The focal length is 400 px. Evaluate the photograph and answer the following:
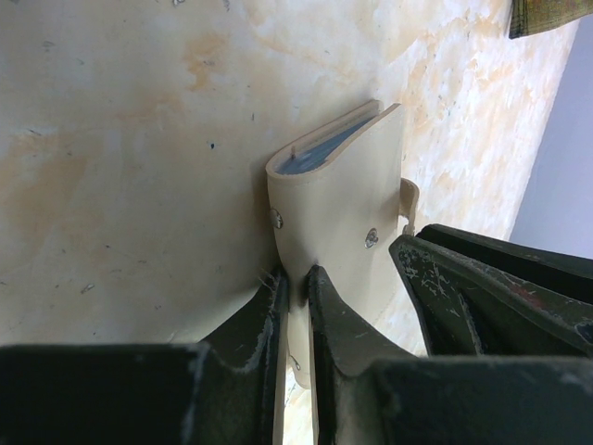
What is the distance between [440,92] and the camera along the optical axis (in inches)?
8.59

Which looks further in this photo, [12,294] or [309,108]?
[309,108]

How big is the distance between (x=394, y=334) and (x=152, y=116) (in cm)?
24.0

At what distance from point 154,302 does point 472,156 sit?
0.858 feet

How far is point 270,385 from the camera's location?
0.089 m

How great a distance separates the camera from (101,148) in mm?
88

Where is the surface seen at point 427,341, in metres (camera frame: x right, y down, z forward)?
(0.050, 0.045, 0.151)

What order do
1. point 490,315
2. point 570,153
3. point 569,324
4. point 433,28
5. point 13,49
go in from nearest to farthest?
point 13,49 → point 569,324 → point 490,315 → point 433,28 → point 570,153

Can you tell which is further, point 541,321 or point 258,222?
point 258,222

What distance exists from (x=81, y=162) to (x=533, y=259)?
0.438ft

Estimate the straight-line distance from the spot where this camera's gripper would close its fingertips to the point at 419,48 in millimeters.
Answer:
120

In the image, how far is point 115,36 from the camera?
0.083 m

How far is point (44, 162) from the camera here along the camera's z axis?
80 mm

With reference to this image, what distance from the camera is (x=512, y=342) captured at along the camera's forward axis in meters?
0.116

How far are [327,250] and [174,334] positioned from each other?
5.8 cm

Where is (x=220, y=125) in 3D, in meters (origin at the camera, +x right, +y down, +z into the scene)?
(-0.021, -0.027, 0.111)

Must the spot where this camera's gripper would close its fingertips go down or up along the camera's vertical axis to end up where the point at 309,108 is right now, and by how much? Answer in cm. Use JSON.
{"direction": "up", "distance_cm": 5.8}

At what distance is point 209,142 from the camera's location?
0.110 meters

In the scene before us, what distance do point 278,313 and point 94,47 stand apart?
7.8cm

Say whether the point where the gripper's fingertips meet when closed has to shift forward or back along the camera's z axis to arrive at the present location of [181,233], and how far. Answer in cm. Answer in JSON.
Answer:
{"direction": "back", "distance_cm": 3.8}

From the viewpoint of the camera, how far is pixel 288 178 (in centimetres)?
11.6

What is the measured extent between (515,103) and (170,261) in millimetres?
349

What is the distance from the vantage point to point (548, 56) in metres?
0.391

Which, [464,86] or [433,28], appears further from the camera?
[464,86]

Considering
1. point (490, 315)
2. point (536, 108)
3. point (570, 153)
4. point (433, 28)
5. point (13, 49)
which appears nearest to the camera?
point (13, 49)

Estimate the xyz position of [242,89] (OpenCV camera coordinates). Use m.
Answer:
(-0.015, -0.038, 0.113)

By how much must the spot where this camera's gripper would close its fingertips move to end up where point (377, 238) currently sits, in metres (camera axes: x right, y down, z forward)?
(0.036, -0.012, 0.029)
